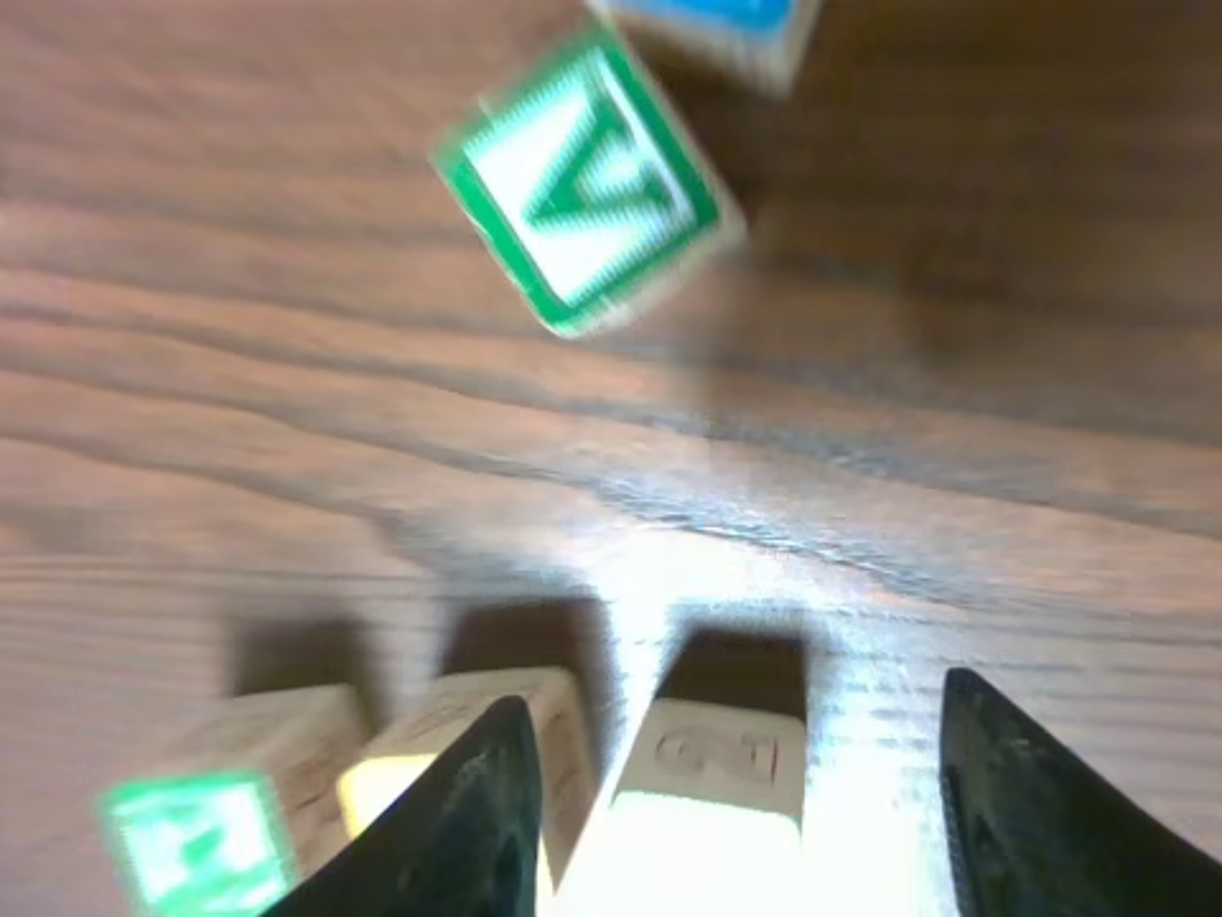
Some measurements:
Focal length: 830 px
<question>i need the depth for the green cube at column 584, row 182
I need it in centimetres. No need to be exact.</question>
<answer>11 centimetres.</answer>
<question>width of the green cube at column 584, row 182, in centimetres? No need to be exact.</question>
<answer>3 centimetres.</answer>
